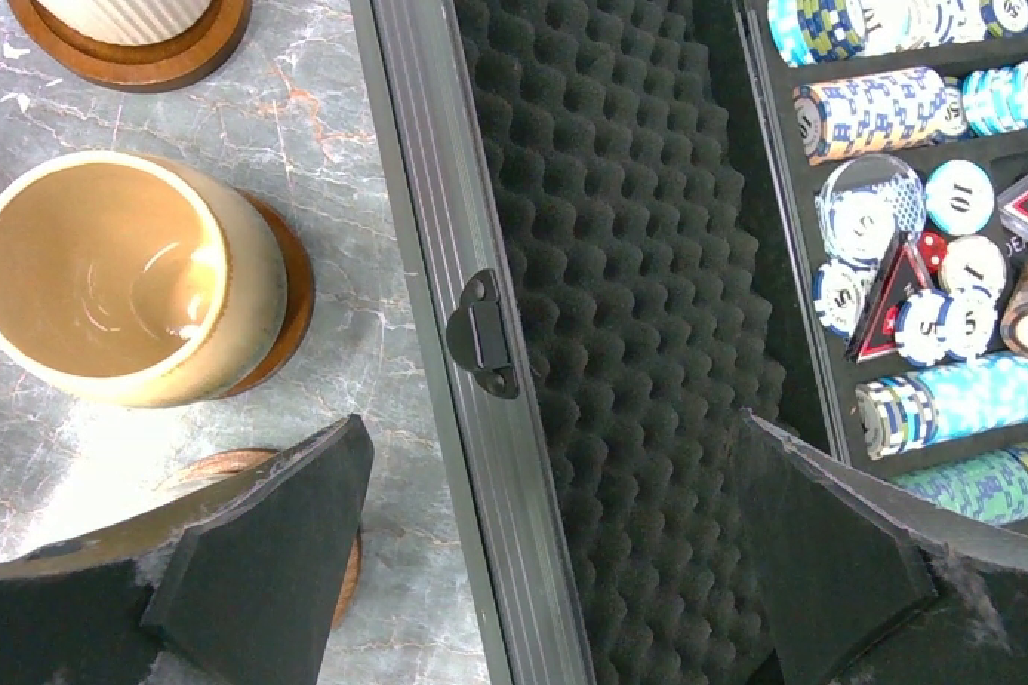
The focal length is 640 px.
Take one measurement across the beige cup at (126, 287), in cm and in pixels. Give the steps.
True span ≈ 9.3 cm
Edges: (109, 405), (147, 156)
Span in pixels = sqrt((147 - 109)^2 + (405 - 156)^2) = 252 px
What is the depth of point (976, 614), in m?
0.064
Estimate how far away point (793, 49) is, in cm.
32.4
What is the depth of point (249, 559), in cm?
9.0
